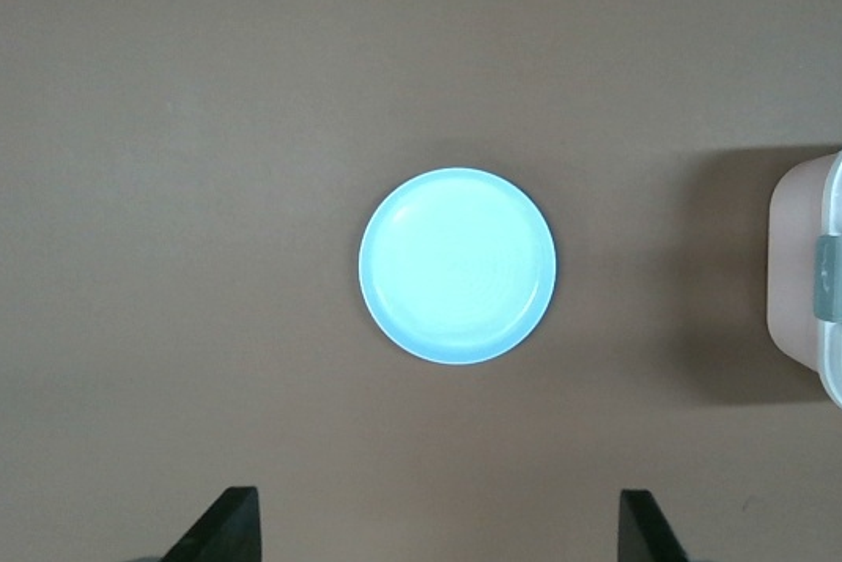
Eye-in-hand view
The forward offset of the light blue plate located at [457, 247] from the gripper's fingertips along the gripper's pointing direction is 42 centimeters.
